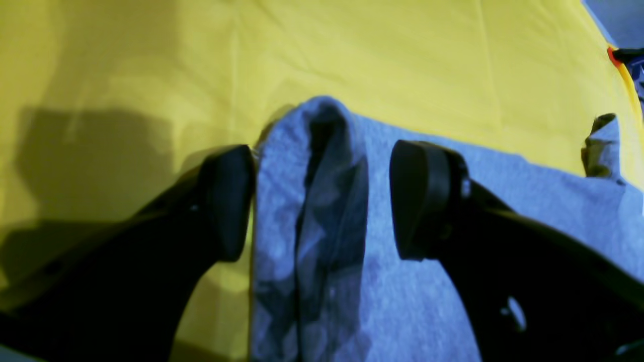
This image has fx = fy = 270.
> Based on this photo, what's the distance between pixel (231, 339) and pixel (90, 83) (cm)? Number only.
12
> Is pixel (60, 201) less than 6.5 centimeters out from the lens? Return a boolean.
false
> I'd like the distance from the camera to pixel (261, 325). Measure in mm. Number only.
116
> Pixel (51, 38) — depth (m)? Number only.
0.10
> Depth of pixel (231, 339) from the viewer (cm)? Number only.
11
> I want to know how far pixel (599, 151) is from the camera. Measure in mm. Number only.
323
